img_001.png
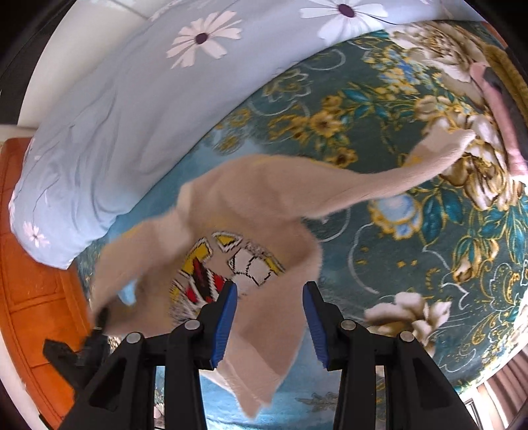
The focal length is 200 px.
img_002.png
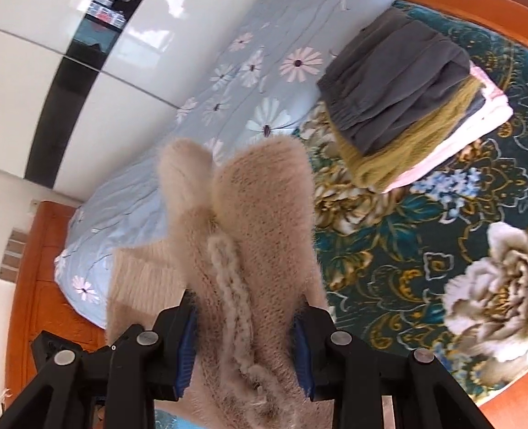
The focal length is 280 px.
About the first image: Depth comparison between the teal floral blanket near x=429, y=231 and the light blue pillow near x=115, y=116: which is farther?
the light blue pillow

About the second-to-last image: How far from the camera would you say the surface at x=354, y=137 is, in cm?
around 25.0cm

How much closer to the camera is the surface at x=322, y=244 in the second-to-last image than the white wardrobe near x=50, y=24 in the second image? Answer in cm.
78.5cm

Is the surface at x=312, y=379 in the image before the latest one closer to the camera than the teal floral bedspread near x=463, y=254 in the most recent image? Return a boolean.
true

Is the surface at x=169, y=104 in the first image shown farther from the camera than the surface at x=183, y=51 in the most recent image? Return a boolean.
false

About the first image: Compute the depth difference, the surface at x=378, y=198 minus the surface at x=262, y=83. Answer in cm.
around -4.2cm

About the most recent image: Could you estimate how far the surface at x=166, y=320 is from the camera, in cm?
around 8.7cm

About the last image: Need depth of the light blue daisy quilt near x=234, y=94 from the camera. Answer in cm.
around 101.7cm

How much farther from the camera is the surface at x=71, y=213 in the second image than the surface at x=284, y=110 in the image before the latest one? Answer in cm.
146.2cm

